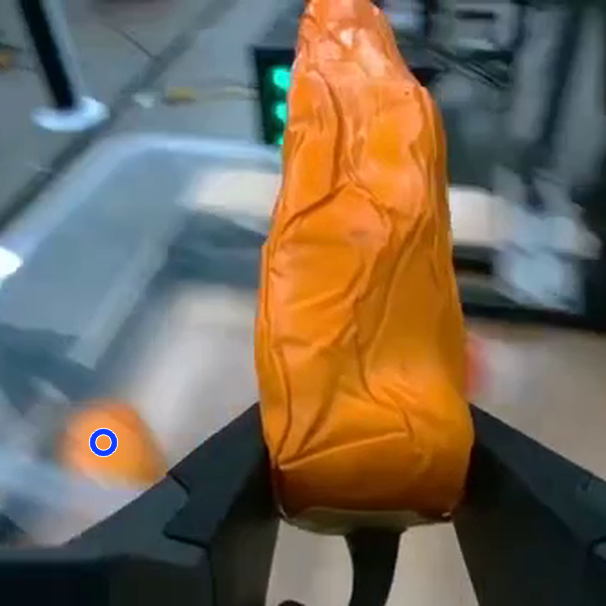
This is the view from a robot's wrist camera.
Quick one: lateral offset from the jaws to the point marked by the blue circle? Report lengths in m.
Left: 0.132 metres.

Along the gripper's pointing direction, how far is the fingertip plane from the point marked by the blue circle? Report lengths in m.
0.194 metres.

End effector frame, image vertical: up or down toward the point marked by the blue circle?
Down.

